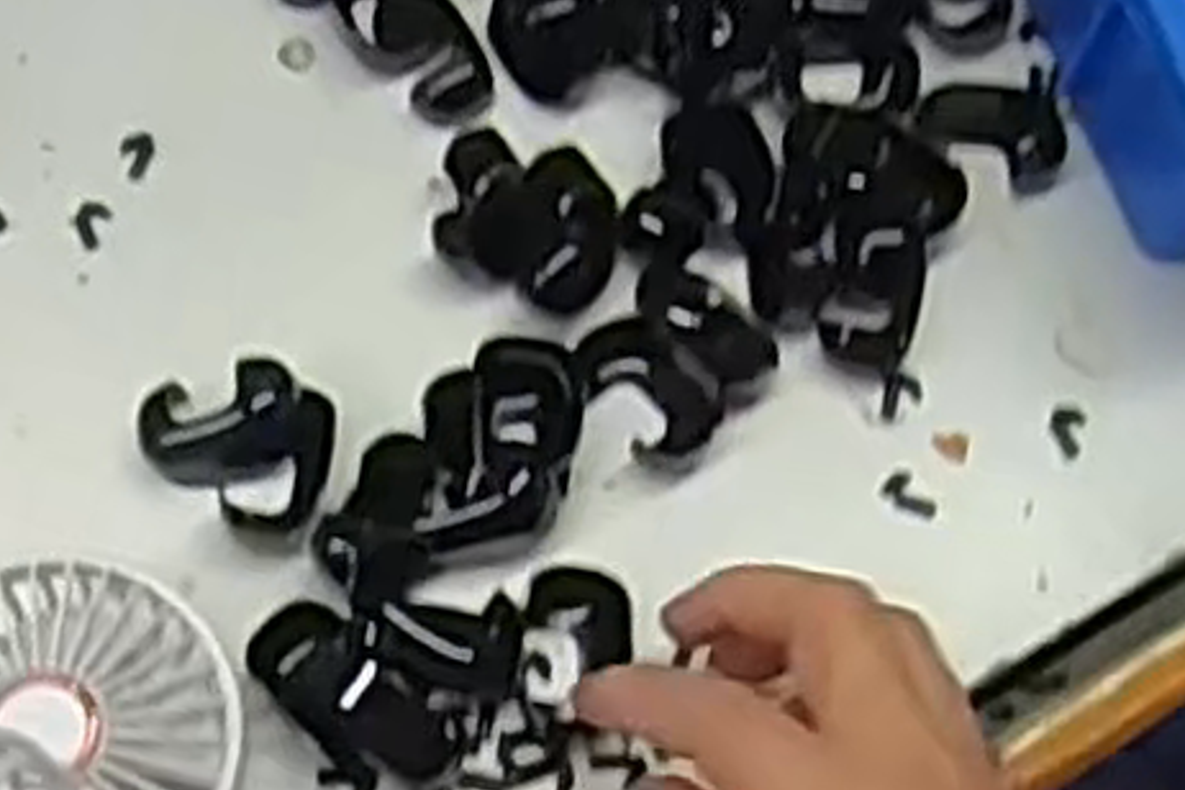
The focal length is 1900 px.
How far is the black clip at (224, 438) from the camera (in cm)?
48.9
